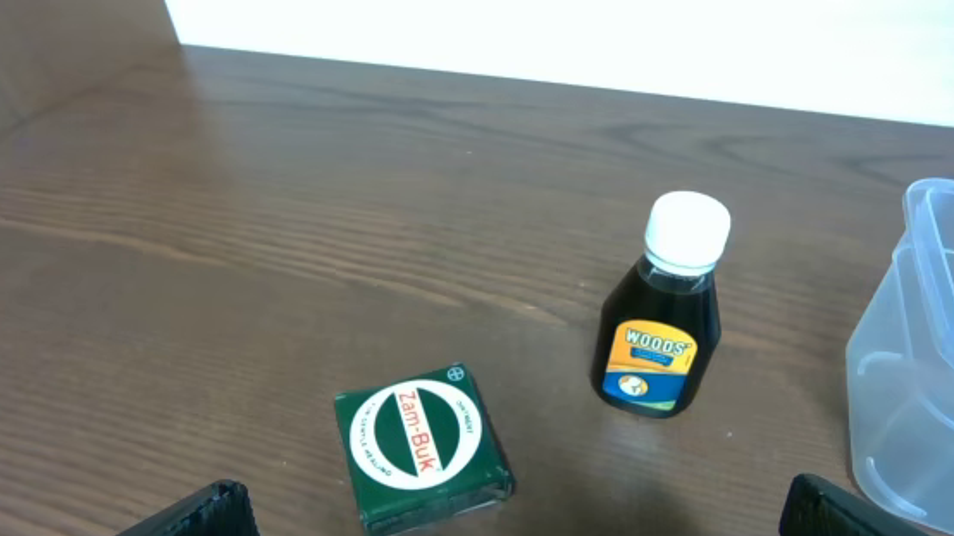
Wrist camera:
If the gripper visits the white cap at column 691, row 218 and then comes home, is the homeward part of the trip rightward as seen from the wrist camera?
no
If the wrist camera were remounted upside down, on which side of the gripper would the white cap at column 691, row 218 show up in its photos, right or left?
left
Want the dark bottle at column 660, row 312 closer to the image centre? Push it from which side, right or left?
right
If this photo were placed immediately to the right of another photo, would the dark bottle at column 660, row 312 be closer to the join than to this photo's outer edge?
no
